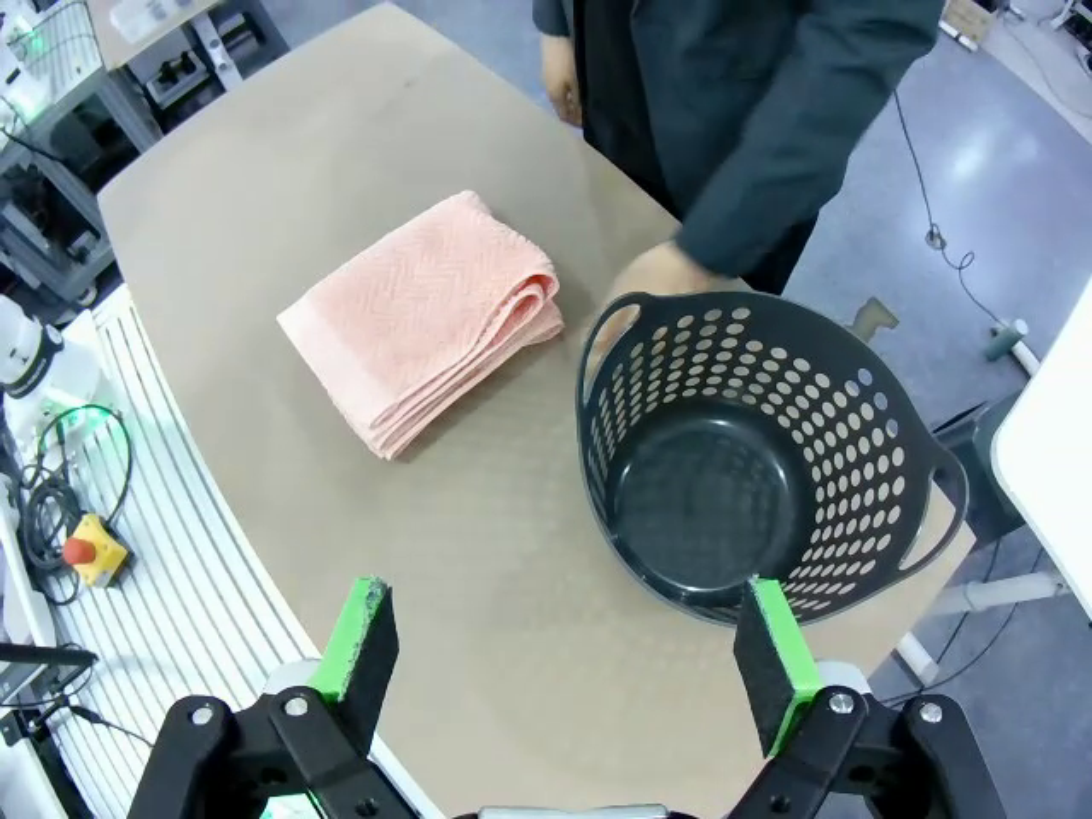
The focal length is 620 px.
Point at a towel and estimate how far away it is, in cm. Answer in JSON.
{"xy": [424, 318], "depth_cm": 59.6}
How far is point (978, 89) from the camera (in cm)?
200.1
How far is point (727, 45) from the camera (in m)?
0.47
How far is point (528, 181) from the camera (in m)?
0.72
